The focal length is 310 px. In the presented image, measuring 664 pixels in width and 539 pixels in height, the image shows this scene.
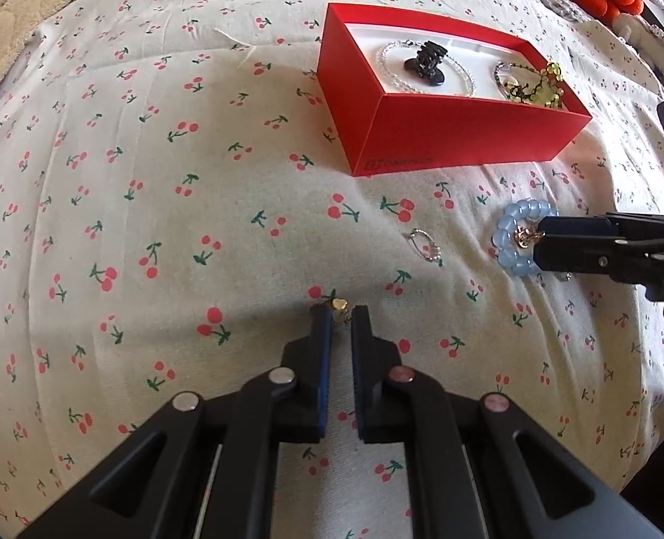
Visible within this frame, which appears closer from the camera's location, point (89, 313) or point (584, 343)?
point (89, 313)

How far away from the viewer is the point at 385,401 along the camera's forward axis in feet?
0.247

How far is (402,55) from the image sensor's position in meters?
0.150

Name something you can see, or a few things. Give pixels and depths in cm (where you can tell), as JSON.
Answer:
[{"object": "cherry-print cover", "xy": [151, 173], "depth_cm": 13.8}, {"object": "gold earring", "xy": [339, 306]}, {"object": "small ring", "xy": [423, 246]}, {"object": "red box", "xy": [454, 132], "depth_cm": 13.8}]

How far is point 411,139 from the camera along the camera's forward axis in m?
0.137

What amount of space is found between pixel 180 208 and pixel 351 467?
0.451 feet

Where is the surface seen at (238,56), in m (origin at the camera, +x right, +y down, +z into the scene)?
(-0.067, -0.146, 0.171)

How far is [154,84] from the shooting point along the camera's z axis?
0.155 metres

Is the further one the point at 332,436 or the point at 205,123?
the point at 205,123

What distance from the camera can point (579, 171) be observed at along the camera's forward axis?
192 millimetres

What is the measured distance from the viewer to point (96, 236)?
126 mm

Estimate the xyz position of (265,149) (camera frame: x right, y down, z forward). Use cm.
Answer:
(-3.4, -5.9, 14.5)

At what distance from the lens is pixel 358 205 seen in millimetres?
145

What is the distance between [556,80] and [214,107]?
24.5 centimetres

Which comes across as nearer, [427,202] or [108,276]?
[108,276]

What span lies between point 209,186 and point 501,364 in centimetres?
16.9

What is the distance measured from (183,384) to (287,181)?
102mm

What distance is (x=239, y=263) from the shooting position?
13.0 centimetres
